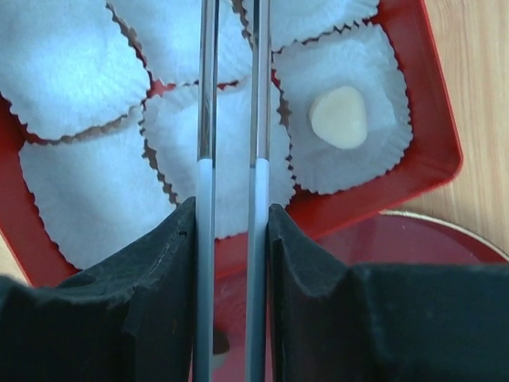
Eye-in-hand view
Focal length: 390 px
- If you kept only the pixel columns with index above width / 2, would the cream heart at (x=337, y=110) still be visible?
- Yes.
- Turned upside down by a half turn, would the image show the cream heart in its right half?
- No.
